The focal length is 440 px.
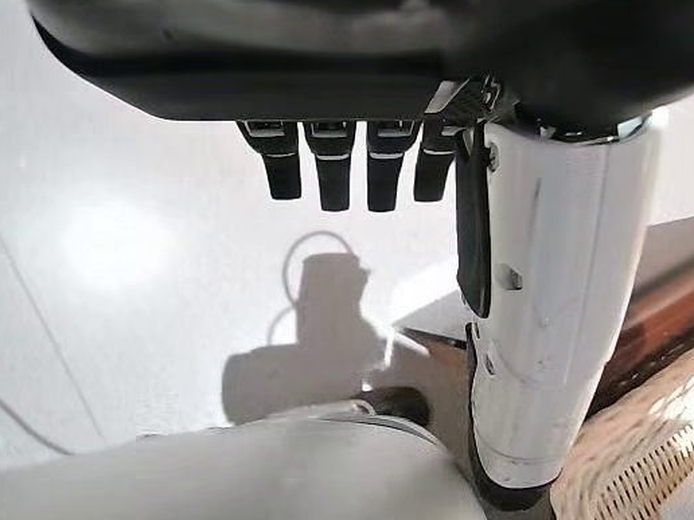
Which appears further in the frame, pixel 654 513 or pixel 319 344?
pixel 319 344

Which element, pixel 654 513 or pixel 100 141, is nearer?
pixel 654 513

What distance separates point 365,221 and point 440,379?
0.25 meters

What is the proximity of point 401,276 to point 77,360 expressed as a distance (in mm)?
453

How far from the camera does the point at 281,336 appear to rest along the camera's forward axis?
24.38 inches

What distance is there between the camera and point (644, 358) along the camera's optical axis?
0.934 ft

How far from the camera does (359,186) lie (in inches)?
26.10

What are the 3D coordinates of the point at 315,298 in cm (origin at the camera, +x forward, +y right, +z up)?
(63.1, -4.5, -5.5)

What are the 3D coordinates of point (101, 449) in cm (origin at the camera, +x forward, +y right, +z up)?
(58.4, -31.3, -24.1)

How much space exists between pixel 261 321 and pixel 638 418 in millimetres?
472

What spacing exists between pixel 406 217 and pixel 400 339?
0.18 meters

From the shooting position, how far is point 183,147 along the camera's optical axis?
2.179ft

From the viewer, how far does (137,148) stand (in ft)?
2.16

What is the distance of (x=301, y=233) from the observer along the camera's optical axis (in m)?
0.65

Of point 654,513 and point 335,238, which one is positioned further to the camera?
point 335,238

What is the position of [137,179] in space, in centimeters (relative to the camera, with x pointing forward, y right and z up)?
(65.1, -30.9, 12.0)

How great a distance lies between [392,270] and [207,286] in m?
0.26

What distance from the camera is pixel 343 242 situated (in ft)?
2.12

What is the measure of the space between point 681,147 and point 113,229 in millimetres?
880

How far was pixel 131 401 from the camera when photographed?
59.5 centimetres

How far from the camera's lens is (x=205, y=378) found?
1.984 feet
